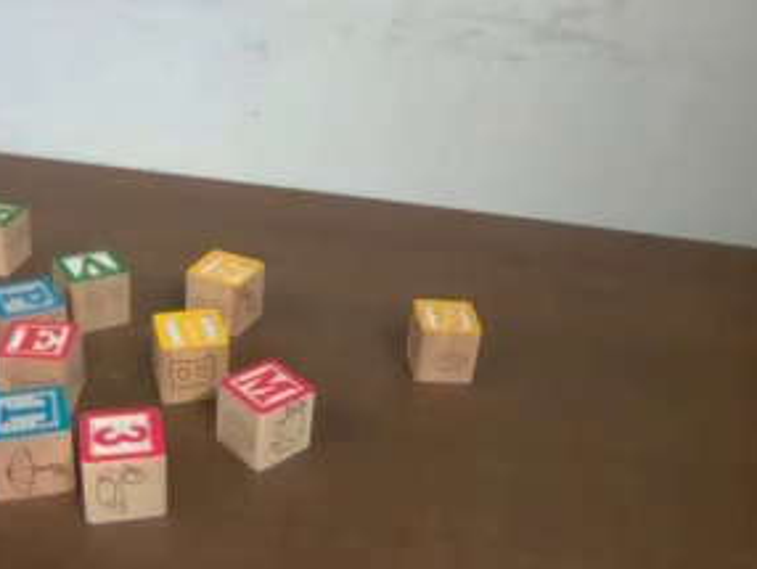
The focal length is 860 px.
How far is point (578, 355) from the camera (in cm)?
47.5
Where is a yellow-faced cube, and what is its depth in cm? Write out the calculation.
Pixel: (223, 279)
Endpoints: (185, 281), (262, 302)
Apparent size = sqrt((262 - 185)^2 + (302 - 281)^2) = 80 px
Real size ≈ 4.2 cm
Depth = focal length * real size / apparent size = 860 * 4.2 / 80 = 45.1 cm
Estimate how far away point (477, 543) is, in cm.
34.2
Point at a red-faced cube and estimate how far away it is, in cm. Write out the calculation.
Pixel: (123, 448)
Endpoints: (120, 412), (127, 520)
Apparent size = sqrt((127 - 120)^2 + (520 - 412)^2) = 108 px
Real size ≈ 4.1 cm
Depth = focal length * real size / apparent size = 860 * 4.1 / 108 = 32.6 cm
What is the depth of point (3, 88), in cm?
59.4
